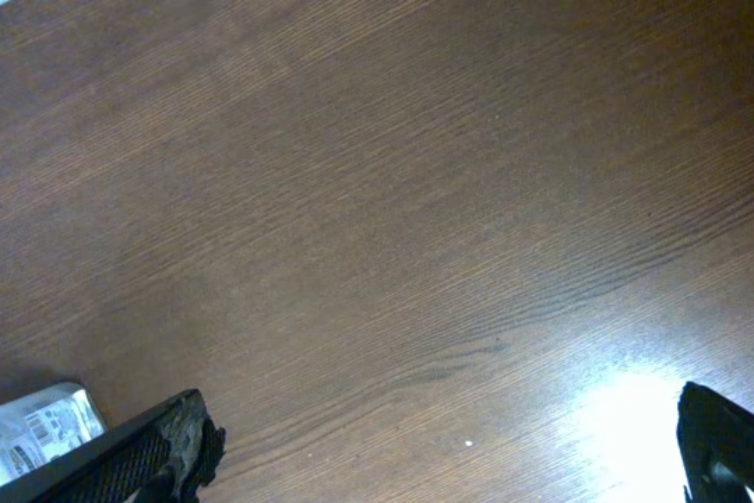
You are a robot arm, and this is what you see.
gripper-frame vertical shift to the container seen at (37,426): 15.8 cm down.
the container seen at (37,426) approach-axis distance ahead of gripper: 14.7 cm.
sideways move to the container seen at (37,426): 25.8 cm left.
